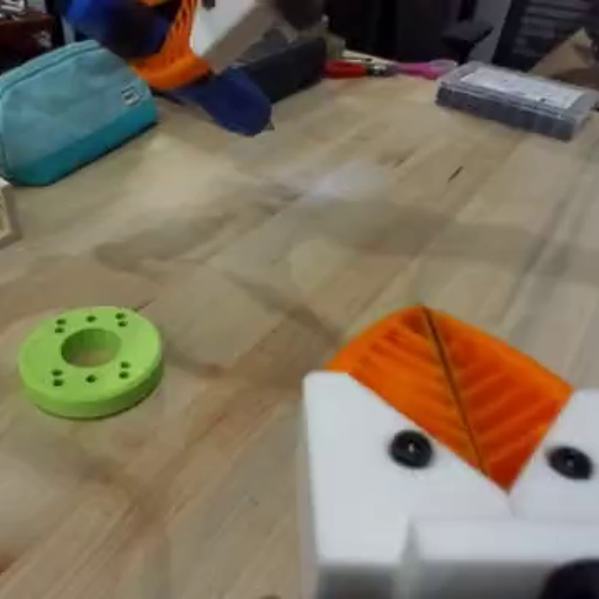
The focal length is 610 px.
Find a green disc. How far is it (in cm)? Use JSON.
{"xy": [90, 356], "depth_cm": 40.2}
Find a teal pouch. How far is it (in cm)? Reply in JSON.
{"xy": [69, 105], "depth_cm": 60.3}
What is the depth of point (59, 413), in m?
0.359
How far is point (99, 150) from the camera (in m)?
0.639
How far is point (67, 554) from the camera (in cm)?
29.6
